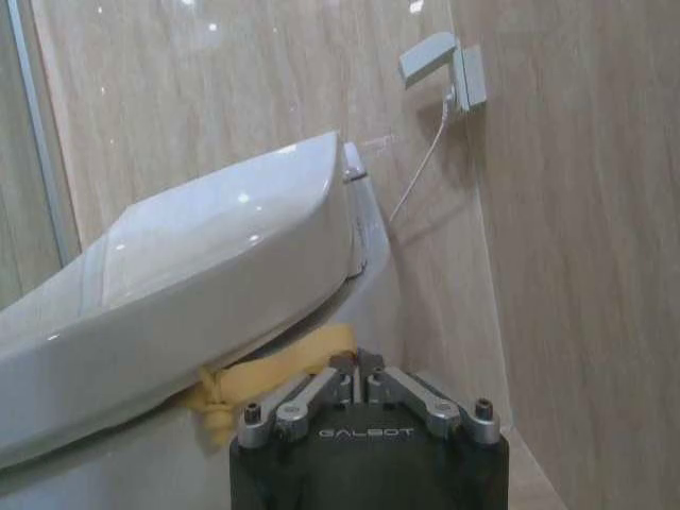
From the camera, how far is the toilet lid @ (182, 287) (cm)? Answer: Somewhere near 20.9 cm.
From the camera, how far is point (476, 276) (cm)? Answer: Somewhere near 63.2 cm.
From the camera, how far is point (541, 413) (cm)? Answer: Somewhere near 51.0 cm.
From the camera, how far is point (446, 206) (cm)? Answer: Somewhere near 65.8 cm.
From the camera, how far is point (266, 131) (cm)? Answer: Somewhere near 68.7 cm.
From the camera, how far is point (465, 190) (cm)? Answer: Somewhere near 64.1 cm.
